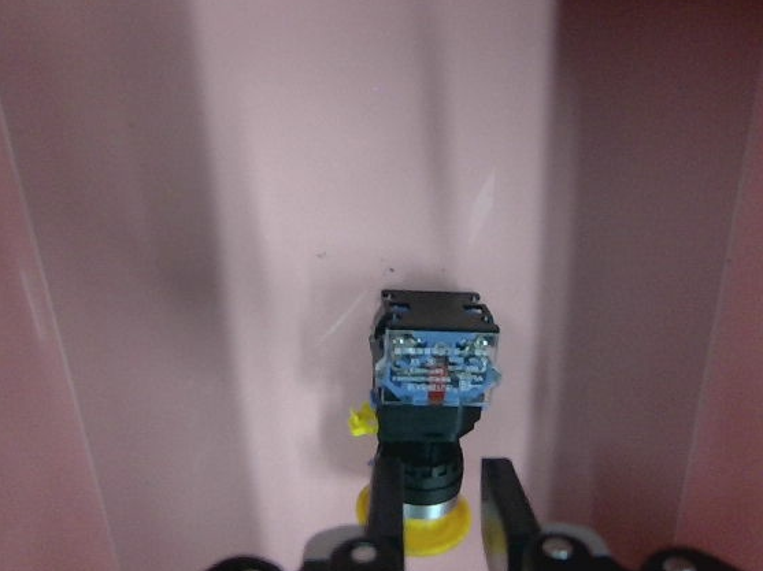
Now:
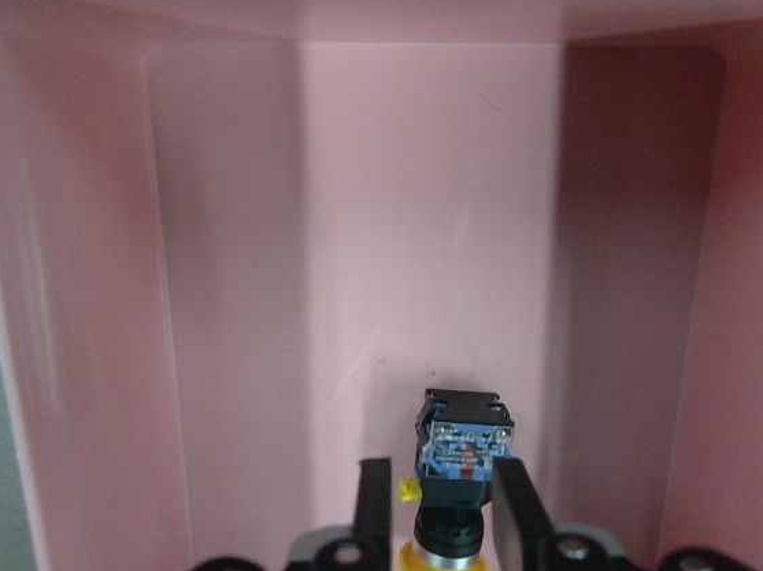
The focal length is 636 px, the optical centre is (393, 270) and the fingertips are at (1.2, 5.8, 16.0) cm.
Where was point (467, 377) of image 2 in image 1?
[437, 272]
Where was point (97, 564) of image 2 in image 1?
out of view
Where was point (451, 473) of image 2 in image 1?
[415, 397]
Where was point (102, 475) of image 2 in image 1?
out of view
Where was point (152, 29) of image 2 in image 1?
out of view
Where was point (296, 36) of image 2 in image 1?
out of view
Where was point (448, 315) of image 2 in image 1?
[407, 187]
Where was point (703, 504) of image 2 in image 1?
[746, 440]
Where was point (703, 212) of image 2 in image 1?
out of view
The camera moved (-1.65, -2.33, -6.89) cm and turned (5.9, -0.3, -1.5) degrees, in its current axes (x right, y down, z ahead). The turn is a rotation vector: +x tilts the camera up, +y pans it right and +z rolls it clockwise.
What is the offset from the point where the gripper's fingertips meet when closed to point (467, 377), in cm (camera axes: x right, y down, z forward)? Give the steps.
Same point in image 1: (437, 272)
Lens distortion: small
Without the rotation = (437, 272) rotated by (-5.9, 0.3, 1.5) degrees = (440, 339)
Shift in y = 339 − 377 = -38 px
Pixels from centre = 339 − 270 = 69 px
Depth = (focal length × move down − pixels from centre × move ahead) ÷ shift = (636 × (-2.33) − 69 × (-6.89)) ÷ (-38) = (-1481.88 − (-475.41)) ÷ (-38) = -1006.47 ÷ (-38) = 26.5 cm
Right of the camera = (x − centre x) × depth ÷ focal length = (467 − 393) × 26.5 ÷ 636 = 3.1 cm
Down from the camera = (y − centre y) × depth ÷ focal length = (377 − 270) × 26.5 ÷ 636 = 4.5 cm
Offset = (right, down, depth) − fingertips = (3.1, 4.5, 26.5) − (1.2, 5.8, 16.0) = (1.9, -1.3, 10.5) cm
Between the fingers? no
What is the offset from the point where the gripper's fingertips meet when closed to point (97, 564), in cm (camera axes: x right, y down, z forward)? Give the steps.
Same point in image 1: out of view, so can't triangulate
Estimated depth ≈ 19.9 cm
Right of the camera = (x − centre x) × depth ÷ focal length = (97 − 393) × 19.9 ÷ 636 = -9.3 cm
Down from the camera = (y − centre y) × depth ÷ focal length = (564 − 270) × 19.9 ÷ 636 = 9.2 cm
Offset = (right, down, depth) − fingertips = (-9.3, 9.2, 19.9) − (1.2, 5.8, 16.0) = (-10.5, 3.4, 3.9) cm
Between the fingers? no
